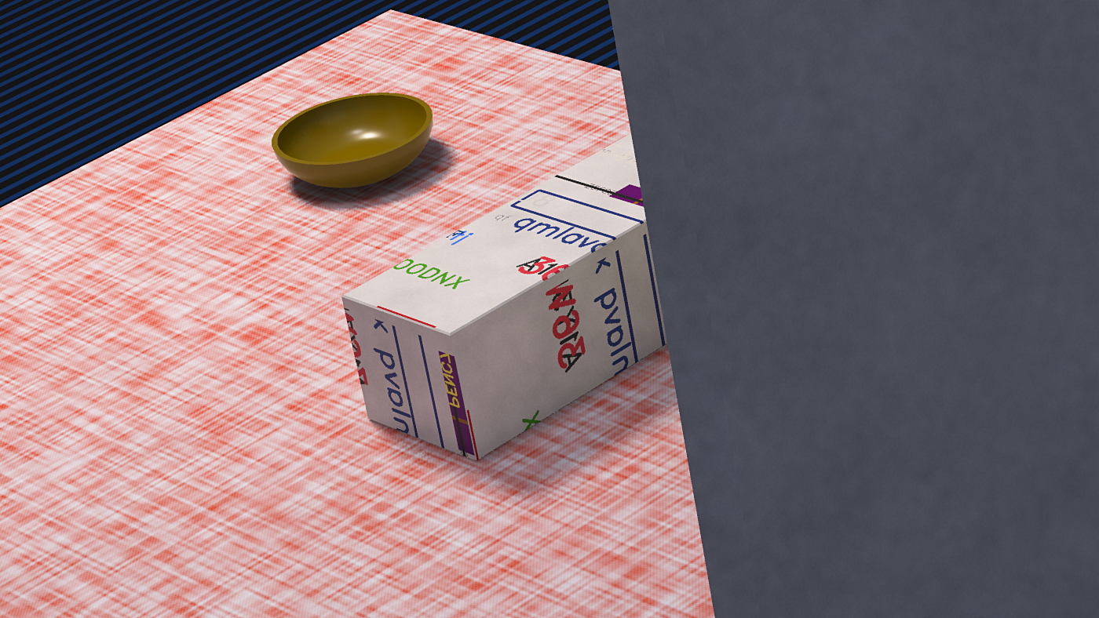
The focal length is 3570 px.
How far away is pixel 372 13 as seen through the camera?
4322 mm

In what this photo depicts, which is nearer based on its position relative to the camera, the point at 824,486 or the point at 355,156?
the point at 824,486

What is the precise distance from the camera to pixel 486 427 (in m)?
1.538

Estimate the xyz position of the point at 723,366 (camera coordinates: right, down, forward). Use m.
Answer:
(0.049, 0.016, 1.005)

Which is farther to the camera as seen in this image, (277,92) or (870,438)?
(277,92)

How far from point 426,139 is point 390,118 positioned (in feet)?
0.161

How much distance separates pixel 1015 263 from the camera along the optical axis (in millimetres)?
1086

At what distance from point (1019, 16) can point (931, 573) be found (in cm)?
17.3

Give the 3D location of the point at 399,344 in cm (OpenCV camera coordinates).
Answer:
(-6.5, 1.5, 154.2)

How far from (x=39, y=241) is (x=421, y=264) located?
31.7cm

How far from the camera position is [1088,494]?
1139 mm

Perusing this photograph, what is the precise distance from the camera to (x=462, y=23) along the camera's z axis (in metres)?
4.246

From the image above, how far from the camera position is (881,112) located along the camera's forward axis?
3.368ft

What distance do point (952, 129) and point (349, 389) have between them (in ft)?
2.006

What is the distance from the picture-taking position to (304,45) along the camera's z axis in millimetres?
4267

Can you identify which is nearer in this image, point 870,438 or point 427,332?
point 870,438

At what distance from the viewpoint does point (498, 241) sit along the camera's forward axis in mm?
1582
